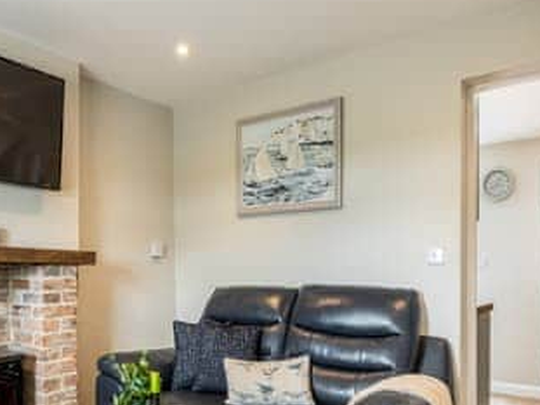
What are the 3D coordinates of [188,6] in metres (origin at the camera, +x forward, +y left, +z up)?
(2.69, 0.44, 0.99)

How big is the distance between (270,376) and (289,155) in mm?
1564

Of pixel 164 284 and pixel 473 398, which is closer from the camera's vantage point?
pixel 473 398

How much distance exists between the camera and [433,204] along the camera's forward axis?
290 cm

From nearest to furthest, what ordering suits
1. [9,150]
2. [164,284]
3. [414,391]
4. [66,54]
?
1. [414,391]
2. [9,150]
3. [66,54]
4. [164,284]

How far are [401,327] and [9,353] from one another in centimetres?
217

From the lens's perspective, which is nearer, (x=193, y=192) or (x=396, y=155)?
(x=396, y=155)

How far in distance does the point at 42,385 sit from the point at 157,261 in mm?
1431

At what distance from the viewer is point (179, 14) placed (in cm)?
277

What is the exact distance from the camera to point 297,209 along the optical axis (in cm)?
337

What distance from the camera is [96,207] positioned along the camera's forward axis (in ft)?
11.2

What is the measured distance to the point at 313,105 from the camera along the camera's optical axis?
3404mm

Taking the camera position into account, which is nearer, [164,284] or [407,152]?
[407,152]

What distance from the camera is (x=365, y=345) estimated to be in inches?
102

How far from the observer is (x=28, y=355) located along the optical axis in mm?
2623

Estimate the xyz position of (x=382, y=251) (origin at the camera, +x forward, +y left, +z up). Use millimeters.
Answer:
(3025, -663, -317)

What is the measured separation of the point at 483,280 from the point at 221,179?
3.02 meters

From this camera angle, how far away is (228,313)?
313cm

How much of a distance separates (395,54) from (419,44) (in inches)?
5.5

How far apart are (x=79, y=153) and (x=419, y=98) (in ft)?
6.96

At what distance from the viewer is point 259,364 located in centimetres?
256

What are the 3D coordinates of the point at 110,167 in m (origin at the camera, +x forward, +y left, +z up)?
(3.56, 1.19, 0.24)

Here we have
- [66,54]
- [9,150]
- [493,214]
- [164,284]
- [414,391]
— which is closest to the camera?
[414,391]
